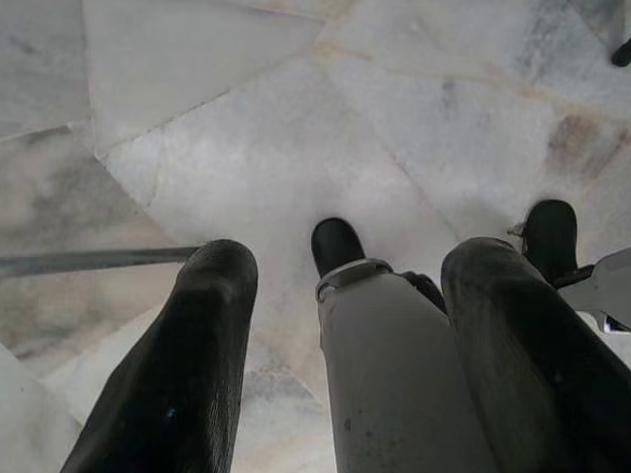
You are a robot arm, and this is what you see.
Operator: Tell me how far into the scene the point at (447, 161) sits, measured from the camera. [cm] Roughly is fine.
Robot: About 61 centimetres.
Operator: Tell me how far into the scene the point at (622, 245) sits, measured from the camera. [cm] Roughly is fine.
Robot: About 61 centimetres.
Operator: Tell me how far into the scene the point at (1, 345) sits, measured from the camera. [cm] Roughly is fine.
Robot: About 64 centimetres.
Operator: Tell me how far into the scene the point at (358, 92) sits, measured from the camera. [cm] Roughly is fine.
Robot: About 60 centimetres.
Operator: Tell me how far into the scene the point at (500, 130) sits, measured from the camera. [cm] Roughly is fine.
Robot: About 60 centimetres.
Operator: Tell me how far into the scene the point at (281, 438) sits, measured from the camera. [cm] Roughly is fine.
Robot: About 65 centimetres.
